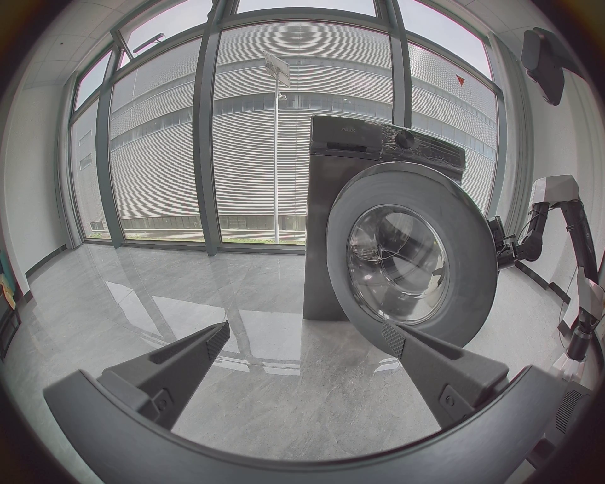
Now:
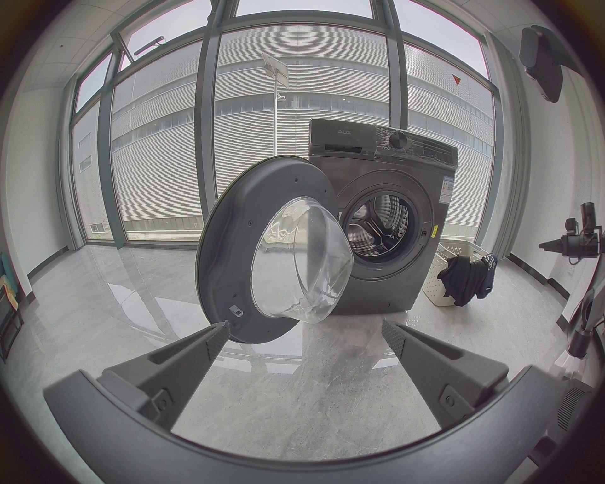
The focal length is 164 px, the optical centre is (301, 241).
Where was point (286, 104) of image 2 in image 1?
[287, 104]
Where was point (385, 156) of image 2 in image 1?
[391, 156]
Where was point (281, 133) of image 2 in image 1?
[281, 133]
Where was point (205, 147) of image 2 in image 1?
[204, 146]
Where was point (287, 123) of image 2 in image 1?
[288, 123]
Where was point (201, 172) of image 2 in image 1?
[200, 172]
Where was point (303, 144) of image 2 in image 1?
[304, 144]
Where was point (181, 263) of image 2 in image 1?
[179, 263]
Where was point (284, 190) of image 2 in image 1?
moved
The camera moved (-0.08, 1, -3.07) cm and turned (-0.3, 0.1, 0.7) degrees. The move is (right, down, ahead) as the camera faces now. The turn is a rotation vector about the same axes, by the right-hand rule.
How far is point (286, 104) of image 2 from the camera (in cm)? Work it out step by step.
Match in image 1: (287, 104)
Lens distortion: too large to triangulate
Depth by eye ≈ 98.5 cm
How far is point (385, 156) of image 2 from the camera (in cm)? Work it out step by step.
Match in image 1: (391, 156)
Lens distortion: too large to triangulate
Depth by eye ≈ 46.6 cm
